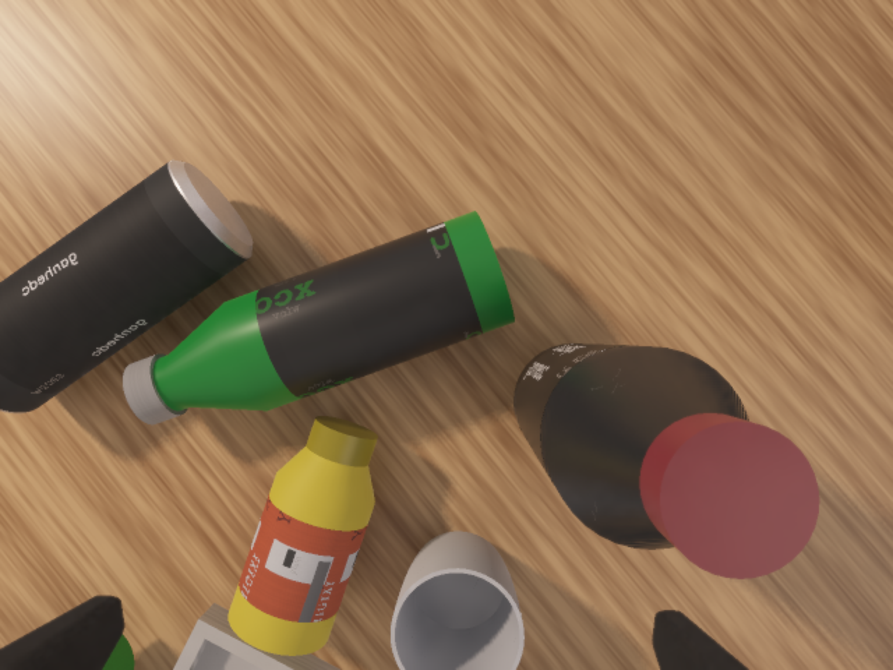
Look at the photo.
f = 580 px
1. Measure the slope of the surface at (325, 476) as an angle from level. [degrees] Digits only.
29
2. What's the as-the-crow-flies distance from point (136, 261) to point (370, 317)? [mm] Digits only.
102
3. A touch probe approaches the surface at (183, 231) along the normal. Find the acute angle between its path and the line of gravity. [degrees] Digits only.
24
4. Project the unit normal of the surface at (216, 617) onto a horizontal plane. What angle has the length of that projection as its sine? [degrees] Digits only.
90
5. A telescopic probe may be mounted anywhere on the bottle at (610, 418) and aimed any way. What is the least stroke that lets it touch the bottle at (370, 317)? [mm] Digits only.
20
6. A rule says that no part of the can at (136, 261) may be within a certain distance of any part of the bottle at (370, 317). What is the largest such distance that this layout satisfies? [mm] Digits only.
10
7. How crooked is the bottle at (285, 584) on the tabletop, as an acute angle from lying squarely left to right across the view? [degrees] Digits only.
71
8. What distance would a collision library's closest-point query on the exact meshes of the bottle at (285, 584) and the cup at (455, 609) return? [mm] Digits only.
24
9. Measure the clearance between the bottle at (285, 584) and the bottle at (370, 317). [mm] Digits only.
10
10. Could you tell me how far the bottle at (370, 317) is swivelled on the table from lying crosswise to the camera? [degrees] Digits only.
20
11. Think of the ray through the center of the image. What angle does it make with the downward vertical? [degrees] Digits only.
2
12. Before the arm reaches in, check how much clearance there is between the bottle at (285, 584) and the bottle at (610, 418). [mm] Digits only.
65
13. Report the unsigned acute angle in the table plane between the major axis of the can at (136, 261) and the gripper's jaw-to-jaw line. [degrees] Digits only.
36
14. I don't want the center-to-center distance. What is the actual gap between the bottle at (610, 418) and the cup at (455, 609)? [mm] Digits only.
49
